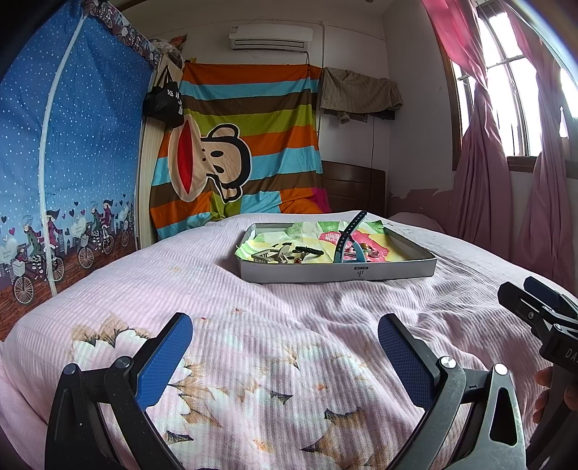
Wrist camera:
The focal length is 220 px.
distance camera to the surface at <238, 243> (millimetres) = 435
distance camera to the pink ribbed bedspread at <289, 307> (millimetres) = 291
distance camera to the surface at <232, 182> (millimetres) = 1572
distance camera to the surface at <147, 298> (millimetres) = 186
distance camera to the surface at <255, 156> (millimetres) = 1631
